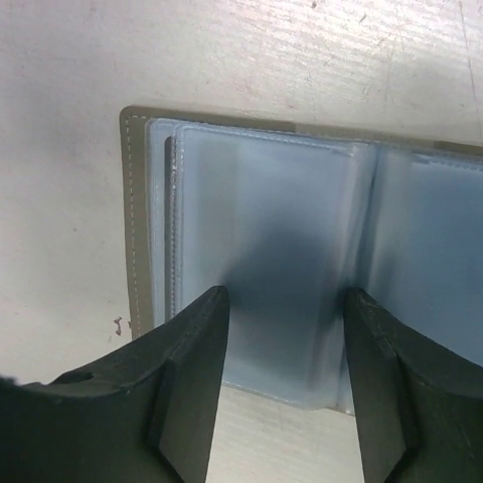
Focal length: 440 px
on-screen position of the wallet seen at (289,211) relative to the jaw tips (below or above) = above
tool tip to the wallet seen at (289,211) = 3 centimetres
